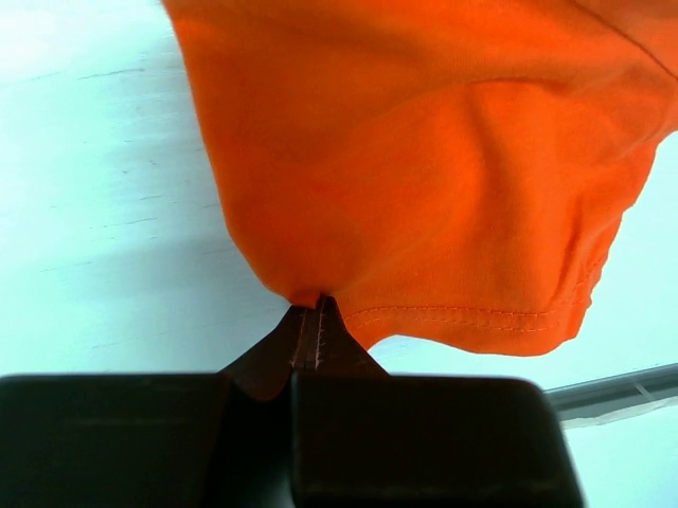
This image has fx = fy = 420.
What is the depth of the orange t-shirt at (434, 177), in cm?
13.9
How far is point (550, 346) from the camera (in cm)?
17.5
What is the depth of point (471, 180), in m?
0.132
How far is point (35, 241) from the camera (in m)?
0.123
